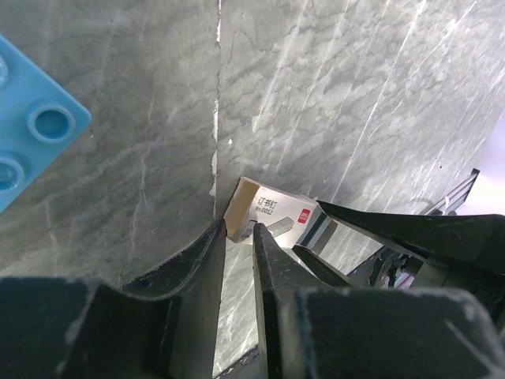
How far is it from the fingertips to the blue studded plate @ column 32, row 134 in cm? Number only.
9.7
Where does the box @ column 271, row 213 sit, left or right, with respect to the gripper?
right
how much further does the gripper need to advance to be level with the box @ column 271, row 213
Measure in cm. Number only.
1.2
